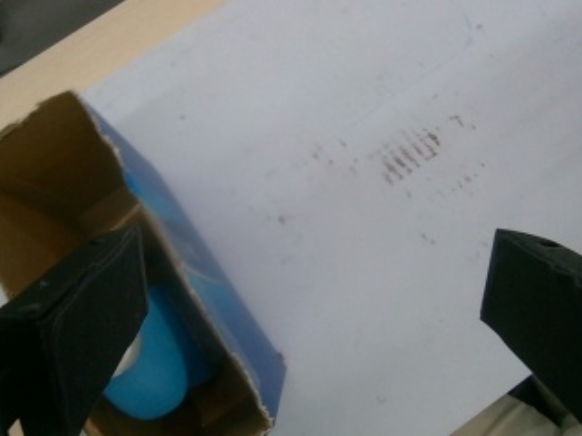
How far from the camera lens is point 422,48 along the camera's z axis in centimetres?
44.6

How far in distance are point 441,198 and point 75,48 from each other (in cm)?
43.9

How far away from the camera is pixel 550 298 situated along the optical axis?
7.7cm

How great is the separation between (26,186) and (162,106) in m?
0.17

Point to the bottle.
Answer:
(155, 369)

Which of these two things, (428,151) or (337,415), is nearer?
(337,415)

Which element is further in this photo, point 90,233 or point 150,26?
point 150,26

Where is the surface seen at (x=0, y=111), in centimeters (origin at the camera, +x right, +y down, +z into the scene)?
(-32.3, -11.9, 42.0)

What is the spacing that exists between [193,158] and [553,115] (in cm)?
39.1

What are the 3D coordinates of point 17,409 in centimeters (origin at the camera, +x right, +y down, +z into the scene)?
(-4.4, 3.1, 6.0)

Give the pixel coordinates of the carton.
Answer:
[200, 280]

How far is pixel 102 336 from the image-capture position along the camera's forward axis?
0.246ft

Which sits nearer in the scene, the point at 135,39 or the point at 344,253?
the point at 344,253

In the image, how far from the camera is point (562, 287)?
0.243 feet

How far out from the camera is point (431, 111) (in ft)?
1.42

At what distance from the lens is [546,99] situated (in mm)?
439

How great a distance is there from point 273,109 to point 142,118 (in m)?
0.14

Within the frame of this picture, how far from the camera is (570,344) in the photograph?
7.3cm

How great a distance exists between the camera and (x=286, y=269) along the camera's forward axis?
396 millimetres
